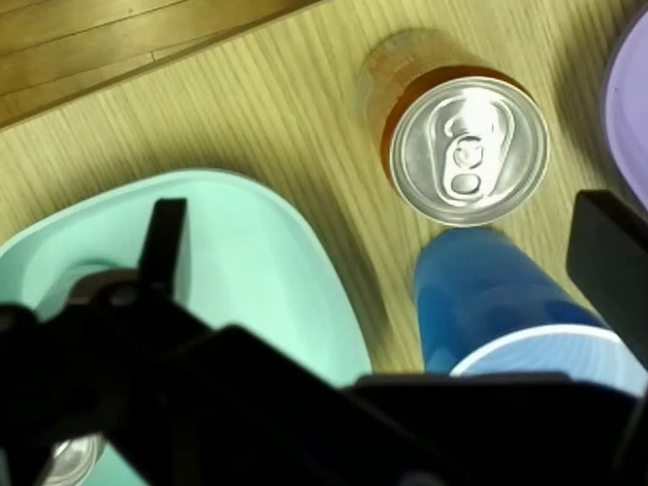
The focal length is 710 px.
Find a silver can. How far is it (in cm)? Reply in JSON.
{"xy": [470, 148], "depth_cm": 23.9}
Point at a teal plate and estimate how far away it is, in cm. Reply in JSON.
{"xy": [260, 282], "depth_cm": 37.4}
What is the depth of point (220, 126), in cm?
35.4
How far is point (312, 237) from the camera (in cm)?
33.3
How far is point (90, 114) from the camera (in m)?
0.356
